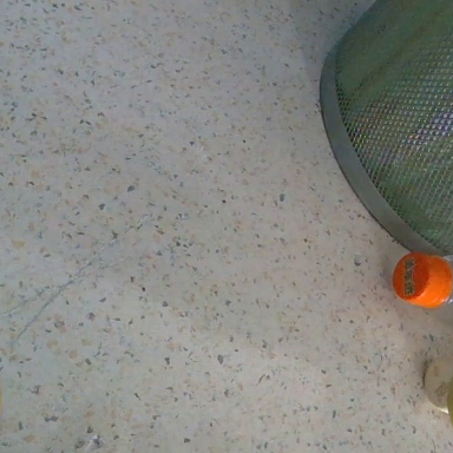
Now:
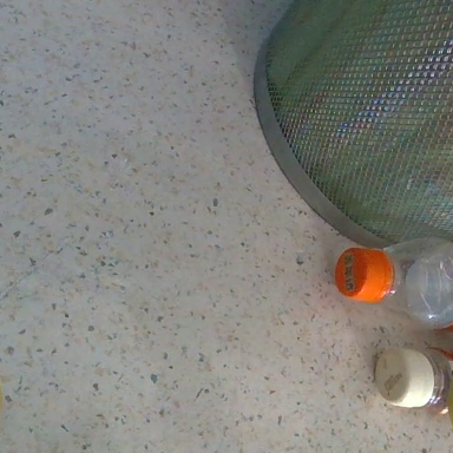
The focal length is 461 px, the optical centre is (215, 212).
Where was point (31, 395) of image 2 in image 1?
[108, 361]
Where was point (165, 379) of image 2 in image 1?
[231, 361]
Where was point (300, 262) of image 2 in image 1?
[357, 263]
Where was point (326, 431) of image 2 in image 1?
[376, 430]
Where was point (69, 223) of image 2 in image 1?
[148, 202]
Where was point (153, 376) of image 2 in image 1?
[220, 357]
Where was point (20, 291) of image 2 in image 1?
[103, 261]
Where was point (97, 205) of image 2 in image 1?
[174, 188]
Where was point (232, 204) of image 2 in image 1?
[297, 201]
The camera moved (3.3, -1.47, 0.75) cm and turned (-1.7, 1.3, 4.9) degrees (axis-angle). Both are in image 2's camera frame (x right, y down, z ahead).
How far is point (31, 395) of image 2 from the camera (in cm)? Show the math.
Same point in image 1: (108, 361)
Lens distortion: small
Without the rotation = (108, 361) rotated by (1.7, -1.3, -4.9) degrees = (111, 356)
Parallax in x = 111 - 31 = 80 px
Pixels from centre = 111 - 215 = -104 px
Depth = (focal length * move right - pixels from centre * move ahead) / parallax = (461 * 3.3 - (-104) * 0.75) / 80 = (1521.3 - (-78)) / 80 = 1599.3 / 80 = 20.0 cm
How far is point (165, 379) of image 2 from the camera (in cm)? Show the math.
Same point in image 1: (231, 361)
Lens distortion: small
Without the rotation = (231, 361) rotated by (1.7, -1.3, -4.9) degrees = (232, 344)
Parallax in x = 232 - 165 = 67 px
Pixels from centre = 232 - 215 = 17 px
Depth = (focal length * move right - pixels from centre * move ahead) / parallax = (461 * 3.3 - 17 * 0.75) / 67 = (1521.3 - 12.75) / 67 = 1508.55 / 67 = 22.5 cm
